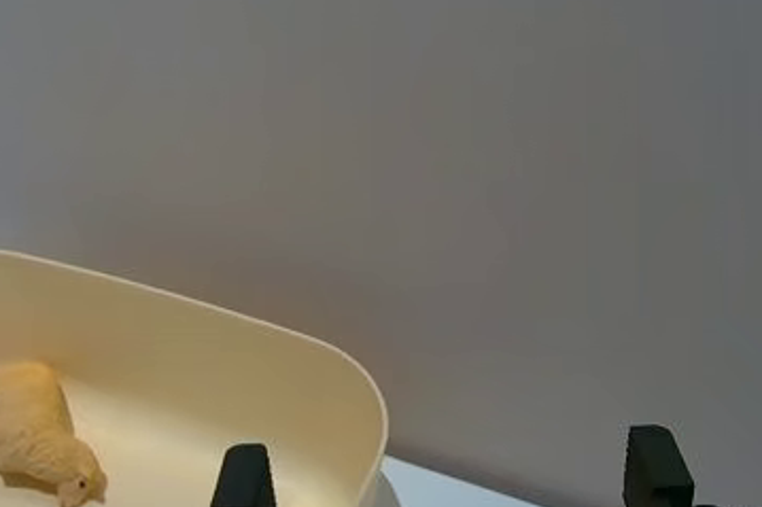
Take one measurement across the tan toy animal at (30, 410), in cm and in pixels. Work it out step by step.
True size ≈ 5.3 cm
Opposite edges: (9, 476), (45, 365)
Size in pixels = √((45 − 9)² + (476 − 365)²) = 117 px
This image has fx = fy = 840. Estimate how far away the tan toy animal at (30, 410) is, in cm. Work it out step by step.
Distance from the camera = focal length × true size / size in pixels = 840 × 5.3 / 117 = 38.1 cm
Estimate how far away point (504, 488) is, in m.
0.40
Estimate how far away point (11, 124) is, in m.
0.37
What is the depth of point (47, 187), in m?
0.38
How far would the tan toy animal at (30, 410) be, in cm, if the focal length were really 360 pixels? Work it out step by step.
Distance from the camera = focal length × true size / size in pixels = 360 × 5.3 / 117 = 16.3 cm
